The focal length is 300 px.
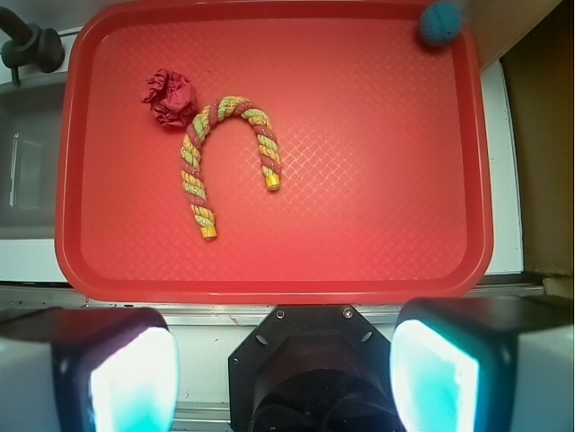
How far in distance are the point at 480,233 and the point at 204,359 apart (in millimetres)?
282

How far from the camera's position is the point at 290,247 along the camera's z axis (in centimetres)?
27.7

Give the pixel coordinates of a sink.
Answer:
(26, 170)

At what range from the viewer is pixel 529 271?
0.270 metres

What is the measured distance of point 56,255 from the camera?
27.2 centimetres

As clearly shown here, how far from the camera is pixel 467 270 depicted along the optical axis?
10.38 inches

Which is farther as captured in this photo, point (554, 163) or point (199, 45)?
point (199, 45)

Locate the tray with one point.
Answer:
(376, 271)

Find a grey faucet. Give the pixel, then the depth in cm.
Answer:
[26,45], 26.8 cm

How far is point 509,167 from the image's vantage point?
280 mm

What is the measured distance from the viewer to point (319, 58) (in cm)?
29.0

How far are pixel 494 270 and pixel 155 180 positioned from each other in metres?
0.340

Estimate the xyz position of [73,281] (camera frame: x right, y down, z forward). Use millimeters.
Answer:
(-189, 57, 270)

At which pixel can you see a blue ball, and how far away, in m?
(442, 22), 0.259 m

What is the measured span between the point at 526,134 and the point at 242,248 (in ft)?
0.984

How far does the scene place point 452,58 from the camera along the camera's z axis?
286 mm

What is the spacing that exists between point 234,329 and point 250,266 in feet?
0.200

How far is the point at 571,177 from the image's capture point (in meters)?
0.219

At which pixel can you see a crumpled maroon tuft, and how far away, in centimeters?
[169, 97], 25.6 centimeters

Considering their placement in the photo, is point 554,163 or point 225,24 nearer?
point 554,163

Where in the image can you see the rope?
(193, 155)

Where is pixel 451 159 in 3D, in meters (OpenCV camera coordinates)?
(0.172, -0.058, 0.278)
